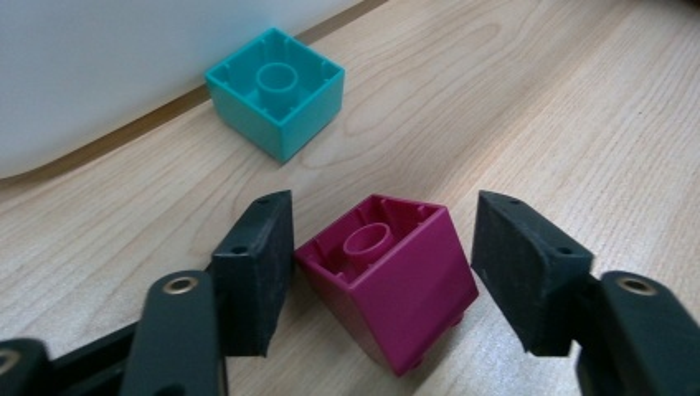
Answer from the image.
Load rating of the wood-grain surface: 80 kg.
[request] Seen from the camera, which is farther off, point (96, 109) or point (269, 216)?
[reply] point (96, 109)
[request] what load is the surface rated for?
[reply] 80 kg
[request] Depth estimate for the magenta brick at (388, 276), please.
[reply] around 80 millimeters
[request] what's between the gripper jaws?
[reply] a magenta toy brick
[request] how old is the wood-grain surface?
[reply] Can't tell its age from a photo.
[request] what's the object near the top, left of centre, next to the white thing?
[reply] a teal toy brick, open side up
